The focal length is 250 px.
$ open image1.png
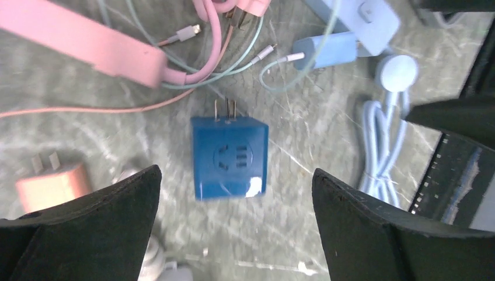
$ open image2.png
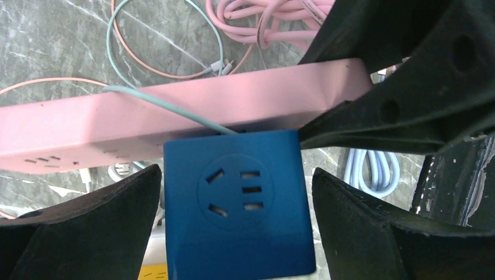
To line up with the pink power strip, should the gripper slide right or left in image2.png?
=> left
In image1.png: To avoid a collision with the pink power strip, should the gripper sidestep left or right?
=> right
